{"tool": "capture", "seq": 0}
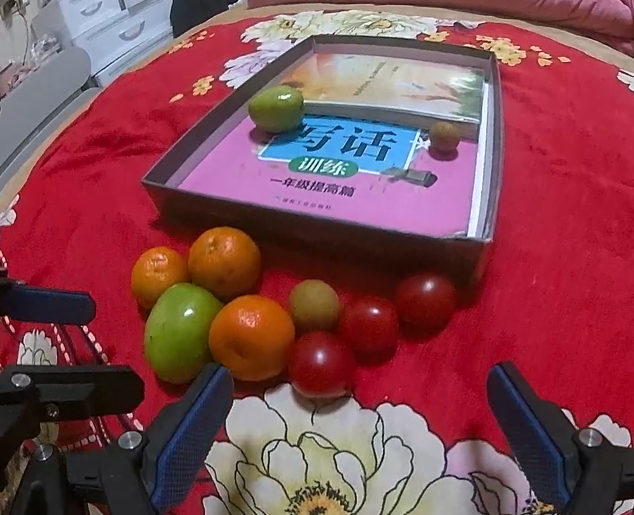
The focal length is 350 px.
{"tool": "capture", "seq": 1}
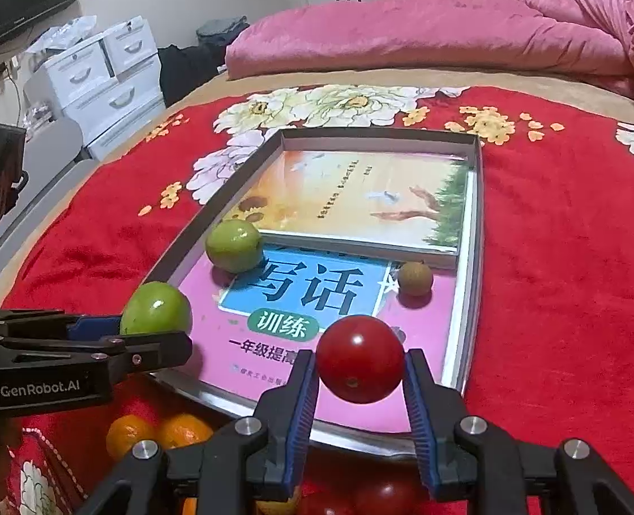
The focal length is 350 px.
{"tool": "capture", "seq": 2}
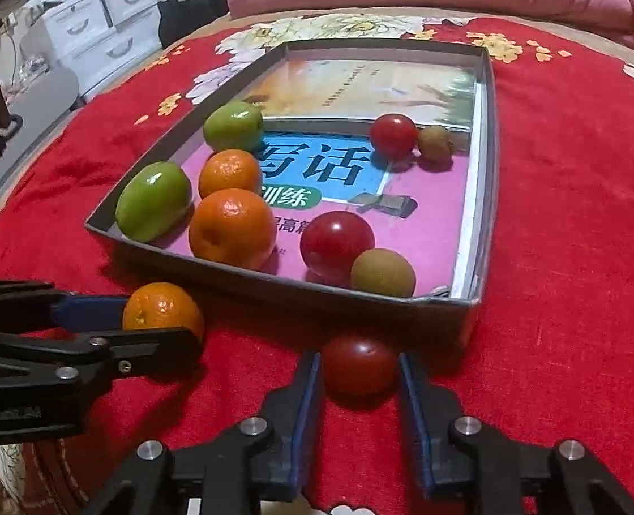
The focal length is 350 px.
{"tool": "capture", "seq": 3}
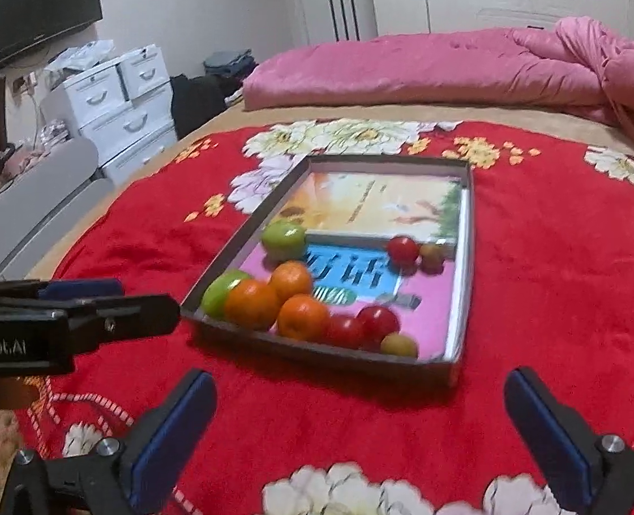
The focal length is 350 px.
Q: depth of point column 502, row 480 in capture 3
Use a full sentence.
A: Seen from the camera, point column 502, row 480 in capture 3 lies at a depth of 146 millimeters.
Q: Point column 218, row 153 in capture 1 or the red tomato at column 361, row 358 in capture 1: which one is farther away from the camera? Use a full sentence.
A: Of point column 218, row 153 in capture 1 and the red tomato at column 361, row 358 in capture 1, the one with the larger depth is point column 218, row 153 in capture 1.
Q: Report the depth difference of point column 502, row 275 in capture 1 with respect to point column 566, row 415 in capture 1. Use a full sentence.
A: With point column 566, row 415 in capture 1 set to zero depth, point column 502, row 275 in capture 1 sits at 76 millimeters.
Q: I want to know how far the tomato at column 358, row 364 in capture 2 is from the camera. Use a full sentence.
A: The camera is separated from the tomato at column 358, row 364 in capture 2 by 119 millimeters.
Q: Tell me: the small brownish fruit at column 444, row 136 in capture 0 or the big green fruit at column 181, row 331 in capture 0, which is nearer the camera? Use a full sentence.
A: In the depth comparison of the small brownish fruit at column 444, row 136 in capture 0 and the big green fruit at column 181, row 331 in capture 0, the closer one is the big green fruit.
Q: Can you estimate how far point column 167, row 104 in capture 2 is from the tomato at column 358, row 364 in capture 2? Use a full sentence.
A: Measured point to point, the tomato at column 358, row 364 in capture 2 and point column 167, row 104 in capture 2 are 362 millimeters apart.
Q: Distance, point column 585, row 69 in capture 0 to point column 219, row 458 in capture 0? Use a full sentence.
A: The real-world distance between point column 585, row 69 in capture 0 and point column 219, row 458 in capture 0 is approximately 531 millimeters.
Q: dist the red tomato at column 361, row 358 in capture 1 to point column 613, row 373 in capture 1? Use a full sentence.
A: The distance separating the red tomato at column 361, row 358 in capture 1 and point column 613, row 373 in capture 1 is roughly 166 millimeters.
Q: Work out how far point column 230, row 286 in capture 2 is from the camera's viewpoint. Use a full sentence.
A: From the look of it, point column 230, row 286 in capture 2 is 153 millimeters from the camera.
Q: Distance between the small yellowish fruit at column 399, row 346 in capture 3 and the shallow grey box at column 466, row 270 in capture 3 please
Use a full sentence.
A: The actual distance between the small yellowish fruit at column 399, row 346 in capture 3 and the shallow grey box at column 466, row 270 in capture 3 is close to 96 millimeters.
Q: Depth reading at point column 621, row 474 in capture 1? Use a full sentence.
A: The image puts point column 621, row 474 in capture 1 at a depth of 98 millimeters.
